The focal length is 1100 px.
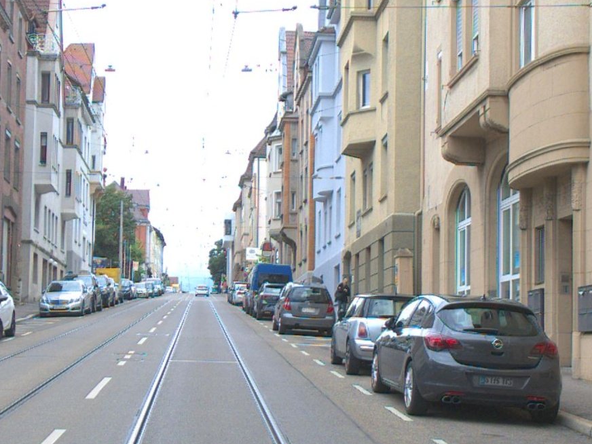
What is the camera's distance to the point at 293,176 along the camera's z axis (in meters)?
68.4

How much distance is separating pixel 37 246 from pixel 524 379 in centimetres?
4969

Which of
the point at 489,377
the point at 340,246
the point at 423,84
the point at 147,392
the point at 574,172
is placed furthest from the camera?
the point at 340,246

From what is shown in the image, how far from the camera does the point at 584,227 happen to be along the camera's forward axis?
1774 cm

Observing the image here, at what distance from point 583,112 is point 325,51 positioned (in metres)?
33.9

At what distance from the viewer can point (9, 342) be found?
84.2ft

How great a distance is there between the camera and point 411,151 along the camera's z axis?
34.9m

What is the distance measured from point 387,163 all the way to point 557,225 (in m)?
18.5

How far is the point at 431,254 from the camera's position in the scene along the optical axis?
29262 millimetres

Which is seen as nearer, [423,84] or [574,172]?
[574,172]

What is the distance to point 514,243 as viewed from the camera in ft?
75.0

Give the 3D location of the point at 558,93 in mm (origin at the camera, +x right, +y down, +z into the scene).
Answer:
(4204, -1959, 18086)

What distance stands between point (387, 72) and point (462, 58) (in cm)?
1405

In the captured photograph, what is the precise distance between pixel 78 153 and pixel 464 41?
51.4 meters

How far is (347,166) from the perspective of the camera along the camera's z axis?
151ft

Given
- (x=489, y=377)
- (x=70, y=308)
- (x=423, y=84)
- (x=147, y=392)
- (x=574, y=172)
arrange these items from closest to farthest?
(x=489, y=377), (x=147, y=392), (x=574, y=172), (x=423, y=84), (x=70, y=308)

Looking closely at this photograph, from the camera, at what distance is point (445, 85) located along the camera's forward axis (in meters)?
24.5

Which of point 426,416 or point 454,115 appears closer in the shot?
point 426,416

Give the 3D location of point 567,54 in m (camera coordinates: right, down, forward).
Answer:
(4.32, -2.53, 17.99)

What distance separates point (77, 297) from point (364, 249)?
12.4 meters

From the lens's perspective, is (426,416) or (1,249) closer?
(426,416)

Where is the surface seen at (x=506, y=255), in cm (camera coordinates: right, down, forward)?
(444, 69, 2355)

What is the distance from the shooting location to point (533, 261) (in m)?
20.4
